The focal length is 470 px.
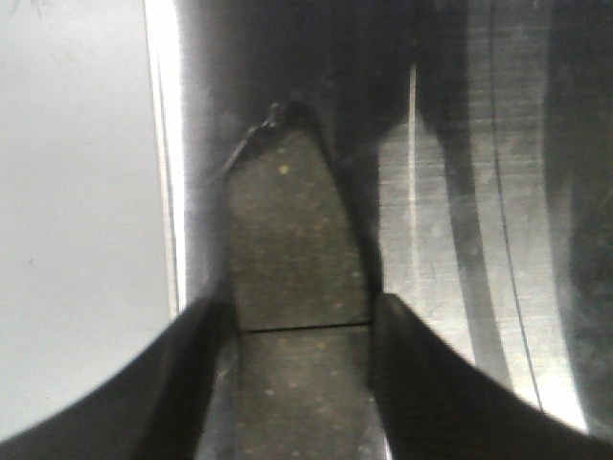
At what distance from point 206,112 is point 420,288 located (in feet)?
0.24

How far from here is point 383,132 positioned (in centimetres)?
11.8

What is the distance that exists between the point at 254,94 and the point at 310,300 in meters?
0.05

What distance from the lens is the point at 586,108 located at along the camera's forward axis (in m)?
0.12

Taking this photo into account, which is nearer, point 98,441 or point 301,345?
point 98,441

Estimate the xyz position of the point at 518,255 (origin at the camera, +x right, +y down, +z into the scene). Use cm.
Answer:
(6.0, 1.2, 12.7)

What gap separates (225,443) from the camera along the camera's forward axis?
4.89 inches

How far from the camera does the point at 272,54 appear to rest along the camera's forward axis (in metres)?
0.11

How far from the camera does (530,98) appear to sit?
119 mm

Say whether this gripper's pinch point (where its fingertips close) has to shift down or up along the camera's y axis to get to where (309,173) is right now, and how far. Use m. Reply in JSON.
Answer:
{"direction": "up", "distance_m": 0.039}

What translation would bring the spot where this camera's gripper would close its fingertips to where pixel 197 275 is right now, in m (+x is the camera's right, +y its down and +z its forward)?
(-0.025, -0.013, 0.002)

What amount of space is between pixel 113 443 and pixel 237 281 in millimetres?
59

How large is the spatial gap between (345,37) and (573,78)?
5.8 centimetres

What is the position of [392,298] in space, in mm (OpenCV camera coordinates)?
(24, 22, 119)

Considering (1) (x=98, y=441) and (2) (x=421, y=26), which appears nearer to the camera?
(1) (x=98, y=441)

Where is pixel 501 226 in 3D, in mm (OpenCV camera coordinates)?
(54, 5, 125)

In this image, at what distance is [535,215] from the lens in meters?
0.12

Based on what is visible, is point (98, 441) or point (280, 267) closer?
point (98, 441)

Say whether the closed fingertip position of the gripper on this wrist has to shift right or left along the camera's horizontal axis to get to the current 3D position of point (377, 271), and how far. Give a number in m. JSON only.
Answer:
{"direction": "right", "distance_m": 0.022}

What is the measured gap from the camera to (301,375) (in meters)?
0.12

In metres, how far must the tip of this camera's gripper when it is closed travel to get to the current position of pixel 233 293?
0.02

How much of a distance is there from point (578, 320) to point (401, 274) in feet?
0.17

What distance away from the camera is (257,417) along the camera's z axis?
0.402 ft

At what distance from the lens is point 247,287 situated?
0.12 metres

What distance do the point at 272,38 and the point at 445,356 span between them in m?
0.08
